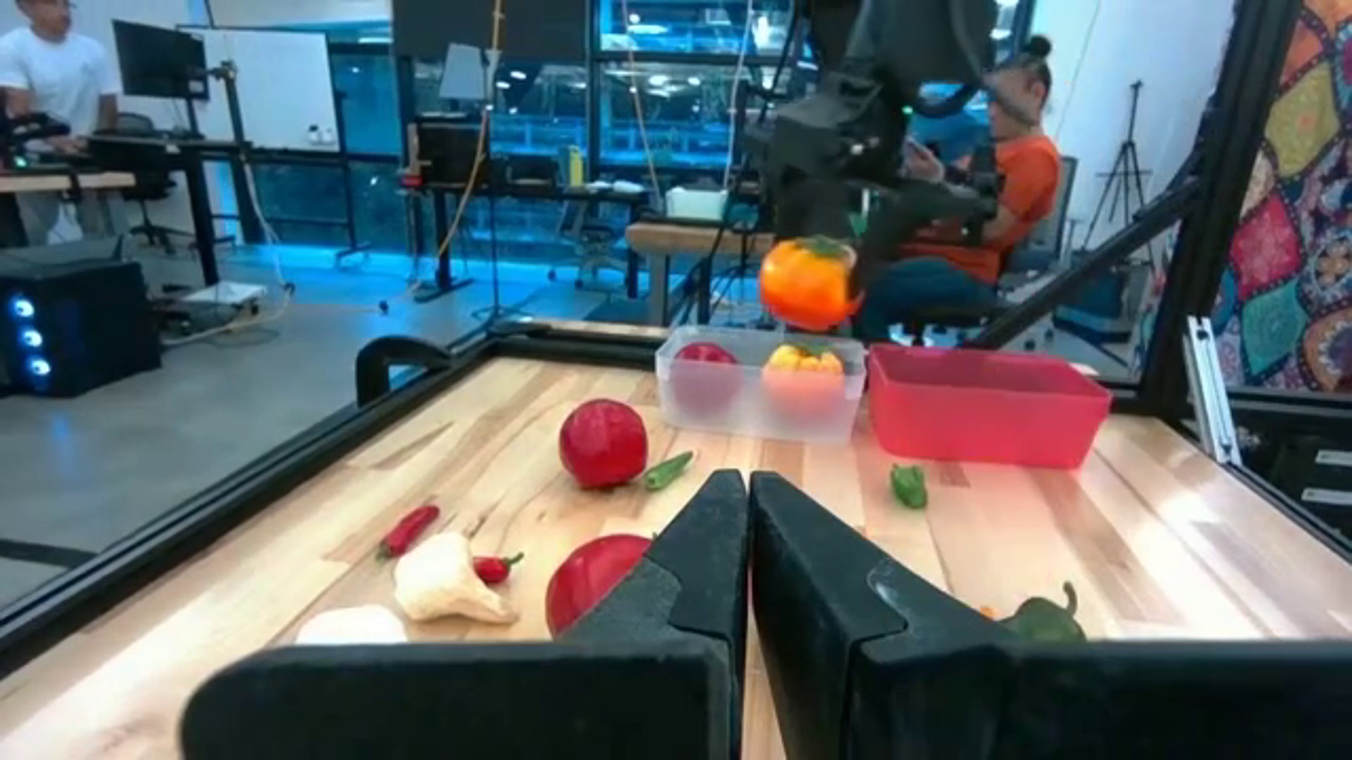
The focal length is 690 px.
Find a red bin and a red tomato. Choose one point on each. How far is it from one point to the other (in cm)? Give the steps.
Red bin: at (998, 408), depth: about 56.1 cm
Red tomato: at (603, 560), depth: about 31.5 cm
Gap across the image: about 30.3 cm
Depth gap = 56.1 - 31.5 = 24.6 cm
Total distance = sqrt(gap across the image^2 + depth gap^2) = sqrt(30.3^2 + 24.6^2) = 39.0 cm
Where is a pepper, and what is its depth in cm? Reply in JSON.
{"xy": [419, 518], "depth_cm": 44.3}
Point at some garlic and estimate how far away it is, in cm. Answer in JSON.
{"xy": [438, 587], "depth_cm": 35.1}
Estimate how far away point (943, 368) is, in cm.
66.1
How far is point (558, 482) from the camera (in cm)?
51.5
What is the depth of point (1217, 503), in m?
0.527
